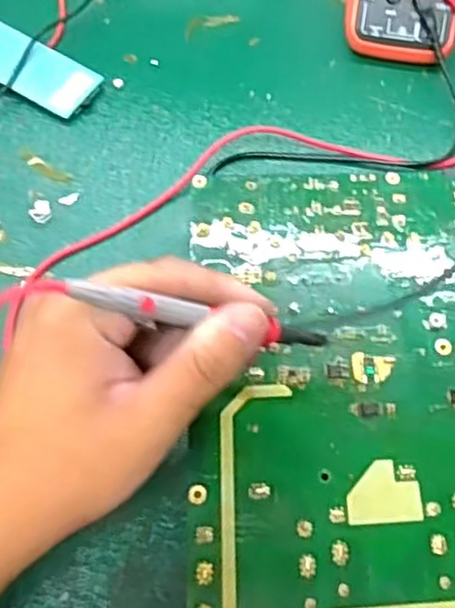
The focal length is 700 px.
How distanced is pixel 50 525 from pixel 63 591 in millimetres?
96

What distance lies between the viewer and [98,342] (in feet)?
0.840

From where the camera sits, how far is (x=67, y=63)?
1.515 ft

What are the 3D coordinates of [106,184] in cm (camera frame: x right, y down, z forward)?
(-7.3, -7.4, 43.0)

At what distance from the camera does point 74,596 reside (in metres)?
0.333

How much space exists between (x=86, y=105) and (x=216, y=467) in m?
0.258

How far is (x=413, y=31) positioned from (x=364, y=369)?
247 millimetres

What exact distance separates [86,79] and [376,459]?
0.304 meters

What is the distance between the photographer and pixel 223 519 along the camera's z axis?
307mm

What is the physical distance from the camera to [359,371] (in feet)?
1.088

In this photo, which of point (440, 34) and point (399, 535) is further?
point (440, 34)

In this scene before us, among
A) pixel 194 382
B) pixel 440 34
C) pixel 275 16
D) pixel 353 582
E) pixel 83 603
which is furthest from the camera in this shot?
pixel 275 16

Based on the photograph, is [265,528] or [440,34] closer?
[265,528]

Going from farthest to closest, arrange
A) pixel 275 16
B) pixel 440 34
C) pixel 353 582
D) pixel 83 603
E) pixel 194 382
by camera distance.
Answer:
pixel 275 16 → pixel 440 34 → pixel 83 603 → pixel 353 582 → pixel 194 382

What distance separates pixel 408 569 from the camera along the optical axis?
0.296 meters

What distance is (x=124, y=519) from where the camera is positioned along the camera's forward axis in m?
0.345

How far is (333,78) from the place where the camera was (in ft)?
1.517

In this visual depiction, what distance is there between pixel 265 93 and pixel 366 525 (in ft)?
0.930

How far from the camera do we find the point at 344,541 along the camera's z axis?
11.85 inches

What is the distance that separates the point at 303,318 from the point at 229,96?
18.8cm

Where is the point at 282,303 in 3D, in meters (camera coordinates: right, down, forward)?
(0.028, -0.001, 0.348)

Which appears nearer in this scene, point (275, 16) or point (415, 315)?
point (415, 315)

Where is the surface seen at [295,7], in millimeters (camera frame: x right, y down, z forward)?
(50, -219, 492)
